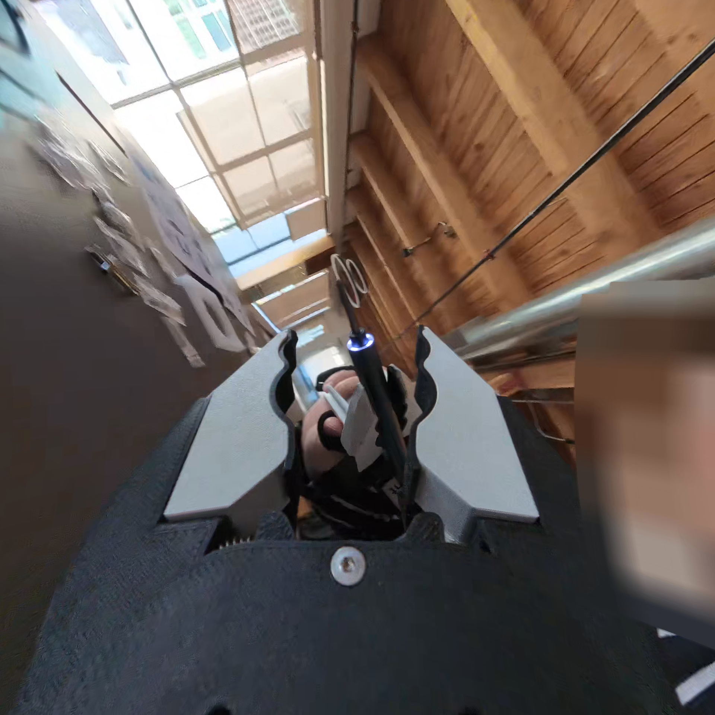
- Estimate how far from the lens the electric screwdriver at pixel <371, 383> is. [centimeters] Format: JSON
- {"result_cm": 18.4}
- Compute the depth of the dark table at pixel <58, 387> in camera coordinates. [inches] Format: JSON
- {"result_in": 6.0}
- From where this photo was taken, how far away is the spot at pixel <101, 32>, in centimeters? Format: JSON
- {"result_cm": 258.4}
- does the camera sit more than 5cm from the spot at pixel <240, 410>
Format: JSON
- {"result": true}
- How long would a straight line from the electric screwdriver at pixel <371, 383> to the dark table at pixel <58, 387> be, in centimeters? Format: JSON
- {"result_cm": 16.3}
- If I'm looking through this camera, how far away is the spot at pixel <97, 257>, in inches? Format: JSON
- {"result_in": 9.6}
